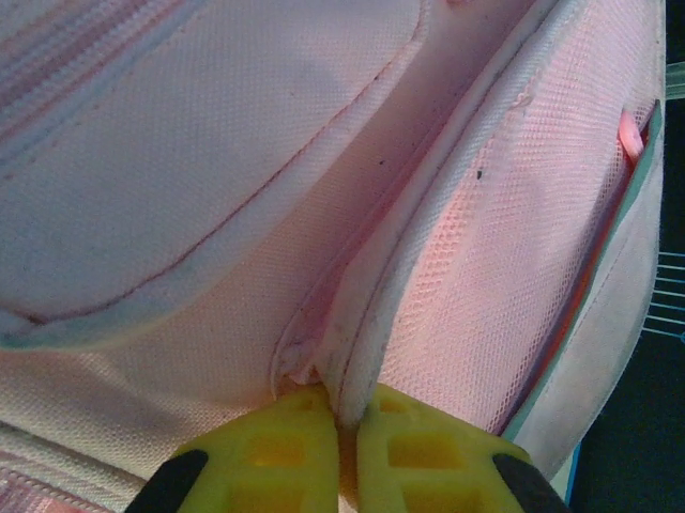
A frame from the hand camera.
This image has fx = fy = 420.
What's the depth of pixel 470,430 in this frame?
Maybe 6.9 centimetres.

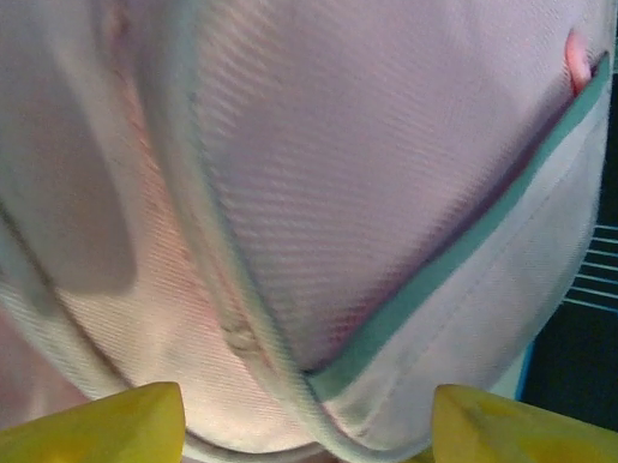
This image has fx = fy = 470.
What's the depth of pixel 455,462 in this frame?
Maybe 8.0 centimetres.

